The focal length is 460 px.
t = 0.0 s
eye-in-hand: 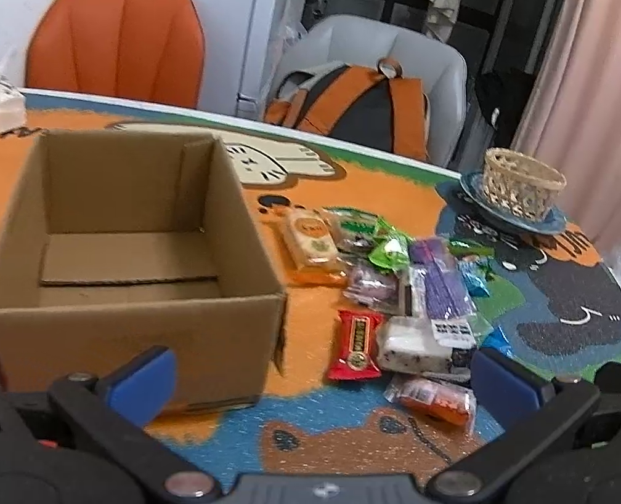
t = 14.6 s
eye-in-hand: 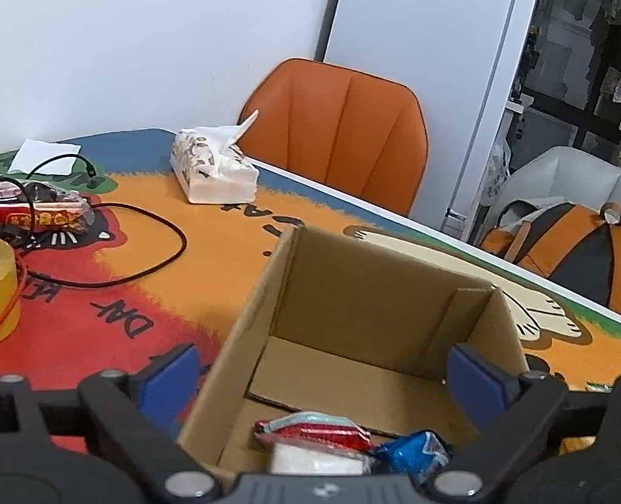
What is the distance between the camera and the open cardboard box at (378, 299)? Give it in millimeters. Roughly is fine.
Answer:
Roughly 329 millimeters from the viewpoint.
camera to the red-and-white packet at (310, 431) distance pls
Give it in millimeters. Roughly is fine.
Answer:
Looks like 258 millimeters.
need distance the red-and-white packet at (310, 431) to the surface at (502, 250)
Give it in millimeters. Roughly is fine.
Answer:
Roughly 765 millimeters.
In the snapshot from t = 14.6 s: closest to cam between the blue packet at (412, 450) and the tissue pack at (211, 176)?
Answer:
Going with the blue packet.
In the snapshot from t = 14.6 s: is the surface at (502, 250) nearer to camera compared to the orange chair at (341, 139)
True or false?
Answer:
true
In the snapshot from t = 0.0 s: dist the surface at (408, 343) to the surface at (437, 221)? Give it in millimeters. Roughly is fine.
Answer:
275 millimeters or so.
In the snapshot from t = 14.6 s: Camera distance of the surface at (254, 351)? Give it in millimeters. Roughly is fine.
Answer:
The depth is 287 millimeters.
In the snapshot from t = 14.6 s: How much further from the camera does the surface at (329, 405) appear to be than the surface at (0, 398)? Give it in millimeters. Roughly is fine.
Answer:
Depth difference is 227 millimeters.
